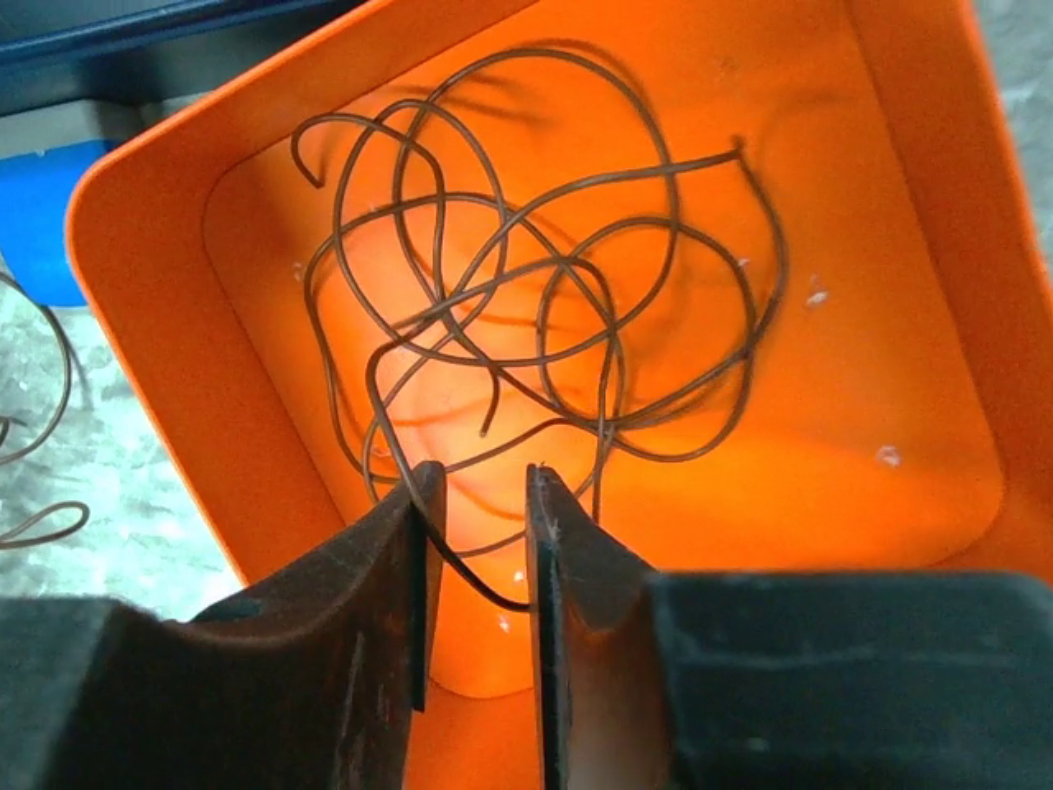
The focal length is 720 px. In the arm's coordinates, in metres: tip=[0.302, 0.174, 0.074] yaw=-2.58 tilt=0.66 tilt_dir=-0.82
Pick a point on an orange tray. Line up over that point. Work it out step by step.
Orange tray: at (913, 456)
Spot straight below the gripper: (525, 410)
Gap right in the image ≈ 0.108 m
Gap up in the image ≈ -0.010 m
Image right, in the arm's axes = (cos(yaw), sin(yaw)) = (cos(-2.58), sin(-2.58)) = (-0.846, -0.533)
Image up, in the arm's axes = (-sin(yaw), cos(yaw)) = (0.533, -0.846)
Move = gap right × image right + gap up × image up = 0.108 × (-0.846, -0.533) + (-0.010) × (0.533, -0.846) = (-0.097, -0.049) m
Target = tip + move = (0.302, 0.174) + (-0.097, -0.049) = (0.205, 0.125) m
Length of the move = √((-0.097)² + (-0.049)²) = 0.109 m
Lined up before the move (within 0.02 m)? 0.109 ≥ 0.02, so no
